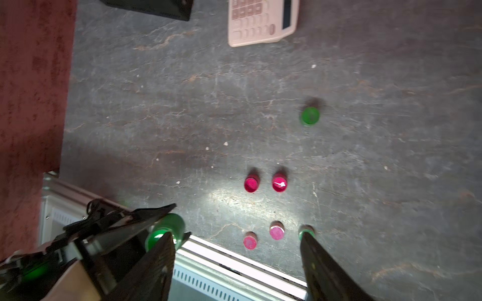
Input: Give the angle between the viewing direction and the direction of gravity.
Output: 13 degrees.
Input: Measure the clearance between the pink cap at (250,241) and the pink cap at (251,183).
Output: 0.103 m.
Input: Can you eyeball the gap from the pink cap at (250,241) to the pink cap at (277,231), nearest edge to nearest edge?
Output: 0.036 m.
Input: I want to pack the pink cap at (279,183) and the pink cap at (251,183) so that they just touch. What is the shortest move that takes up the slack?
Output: 0.031 m.
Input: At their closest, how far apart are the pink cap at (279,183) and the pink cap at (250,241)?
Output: 0.121 m.
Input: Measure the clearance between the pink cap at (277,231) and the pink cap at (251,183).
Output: 0.084 m.
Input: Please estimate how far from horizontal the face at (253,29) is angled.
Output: 11 degrees.
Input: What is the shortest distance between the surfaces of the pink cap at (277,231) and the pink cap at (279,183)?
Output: 0.077 m.
